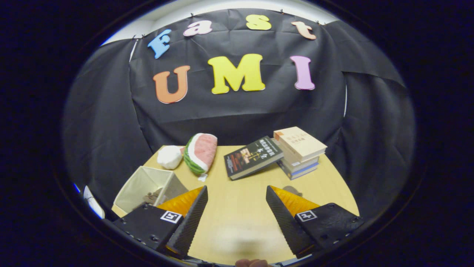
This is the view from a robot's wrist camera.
- The dark book @ (260, 153), length end to end in cm? Digits only.
= 26.0
- Checking: how far is the dark book @ (260, 153) from my camera right now in cm? Digits only.
= 52.6
